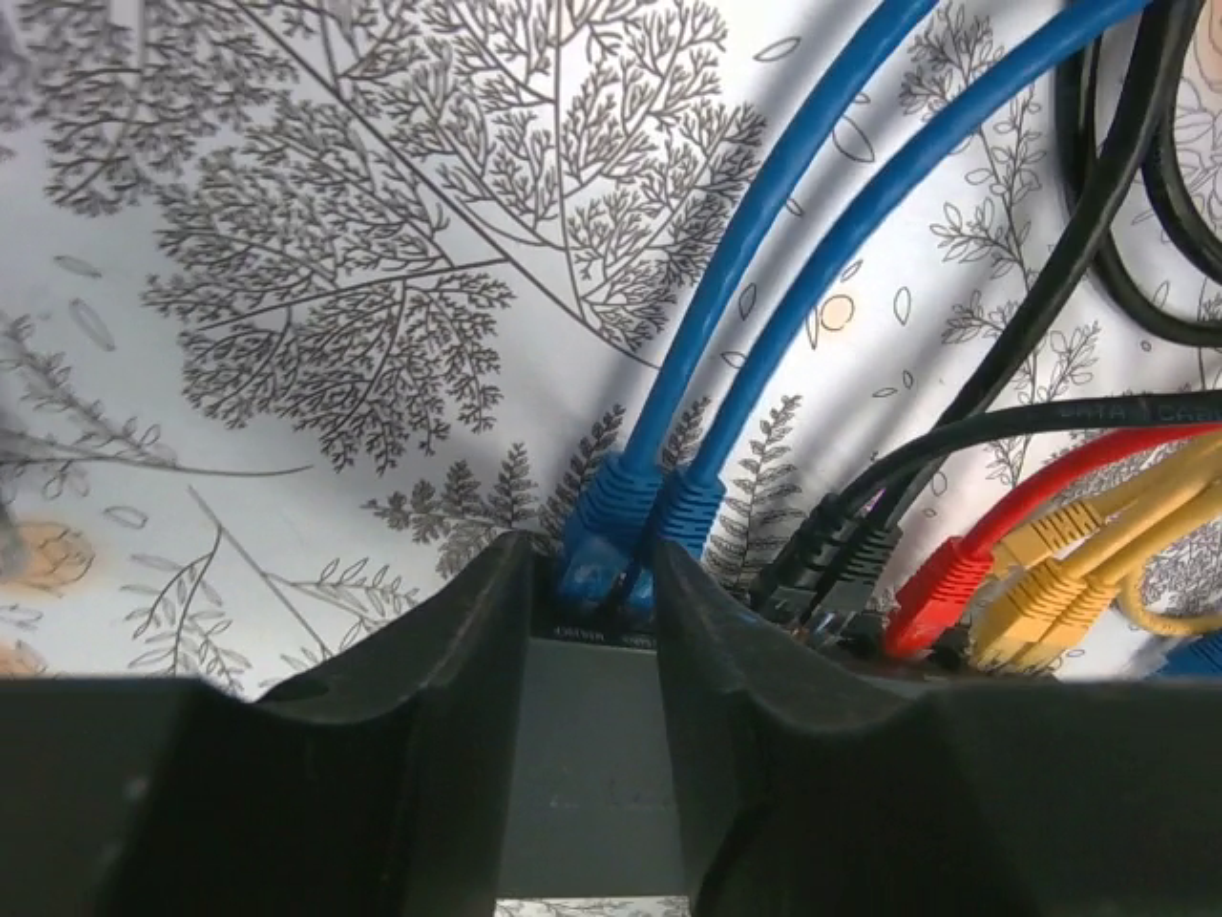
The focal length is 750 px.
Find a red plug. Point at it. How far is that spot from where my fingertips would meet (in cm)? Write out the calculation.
Where the fingertips would meet: at (589, 556), depth ≈ 14.9 cm
Red plug: at (940, 591), depth ≈ 17.4 cm
Forward = object depth − fingertip depth = 17.4 − 14.9 = 2.5 cm
Right of the fingertips ≈ 8.2 cm
Down from the fingertips ≈ 1.1 cm
Distance = √(forward² + right² + down²) = √(2.5² + 8.2² + 1.1²) = 8.6 cm
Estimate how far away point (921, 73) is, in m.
0.12
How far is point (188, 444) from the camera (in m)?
0.13
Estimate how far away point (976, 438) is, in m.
0.14
